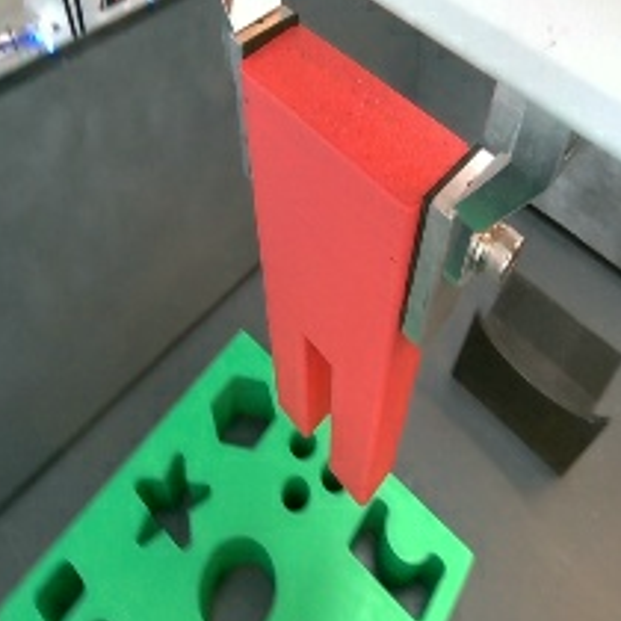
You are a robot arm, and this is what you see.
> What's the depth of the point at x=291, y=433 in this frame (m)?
0.365 m
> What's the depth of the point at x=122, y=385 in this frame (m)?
0.426 m
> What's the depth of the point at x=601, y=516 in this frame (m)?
0.396 m
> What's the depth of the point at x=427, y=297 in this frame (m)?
0.124 m
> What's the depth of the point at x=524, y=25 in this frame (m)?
0.071 m
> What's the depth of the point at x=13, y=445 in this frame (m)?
0.376 m
